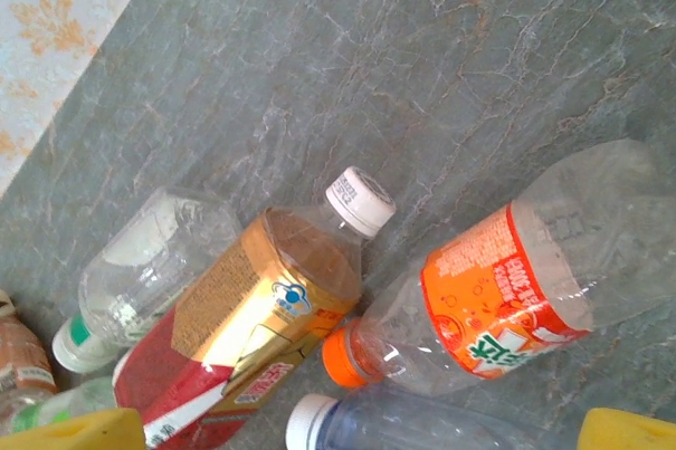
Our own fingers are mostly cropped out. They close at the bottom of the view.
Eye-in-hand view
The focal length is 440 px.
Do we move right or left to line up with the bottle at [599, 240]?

right

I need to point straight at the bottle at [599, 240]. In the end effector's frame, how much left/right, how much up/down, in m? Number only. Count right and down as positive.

(0.071, -0.022)

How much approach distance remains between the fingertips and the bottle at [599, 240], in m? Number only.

0.052

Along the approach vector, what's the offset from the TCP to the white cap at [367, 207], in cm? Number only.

11.1

